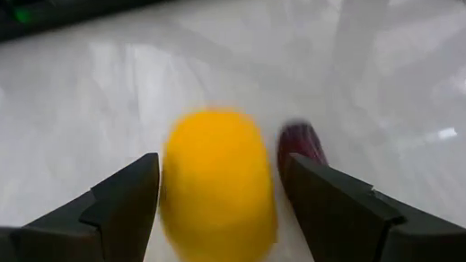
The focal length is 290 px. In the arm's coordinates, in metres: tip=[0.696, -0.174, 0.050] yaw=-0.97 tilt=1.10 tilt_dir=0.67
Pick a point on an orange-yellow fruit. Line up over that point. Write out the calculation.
Orange-yellow fruit: pixel (218, 191)
Where the gripper would land: (225, 171)
Gap right in the picture ≈ -0.002 m
Gap up in the picture ≈ -0.014 m
Picture right, in the arm's axes = (cos(yaw), sin(yaw)) = (cos(-0.97), sin(-0.97)) = (0.565, -0.825)
Picture up, in the arm's axes = (-sin(yaw), cos(yaw)) = (0.825, 0.565)
Move = gap right · picture right + gap up · picture up = -0.002 · (0.565, -0.825) + (-0.014) · (0.825, 0.565) = (-0.013, -0.006) m
New position = tip + move = (0.696, -0.174) + (-0.013, -0.006) = (0.683, -0.180) m
Length of the move = √((-0.013)² + (-0.006)²) = 0.014 m
Lined up before moving (within 0.02 m)? 0.014 < 0.02, so yes
